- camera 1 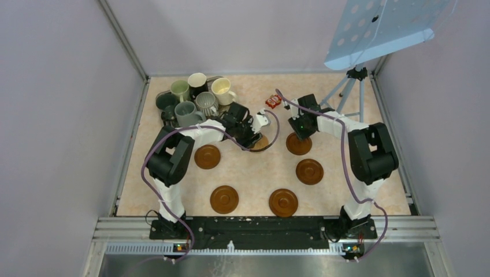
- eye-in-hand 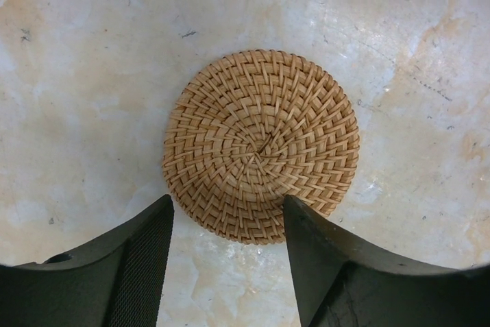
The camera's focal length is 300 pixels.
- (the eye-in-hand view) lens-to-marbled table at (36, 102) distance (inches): 6.1
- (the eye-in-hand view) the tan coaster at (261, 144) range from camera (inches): 5.8
